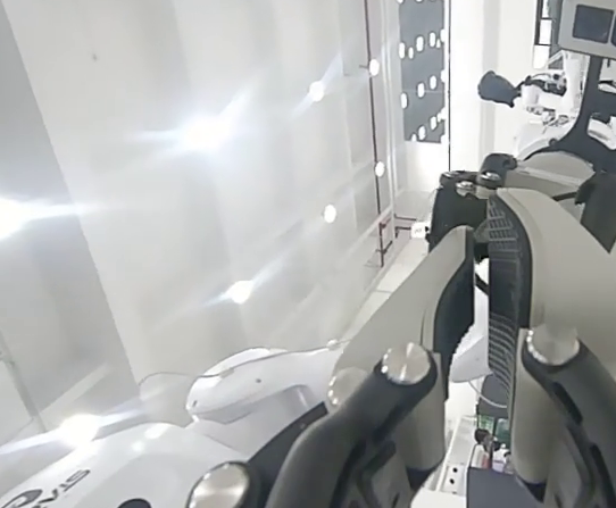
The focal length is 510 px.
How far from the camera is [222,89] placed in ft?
19.544

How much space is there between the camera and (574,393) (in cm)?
7.3

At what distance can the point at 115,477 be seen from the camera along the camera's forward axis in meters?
0.460

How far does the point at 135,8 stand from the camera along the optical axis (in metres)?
5.222

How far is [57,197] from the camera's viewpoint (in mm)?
5057

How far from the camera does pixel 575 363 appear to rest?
0.246 feet

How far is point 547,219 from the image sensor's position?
0.100 m
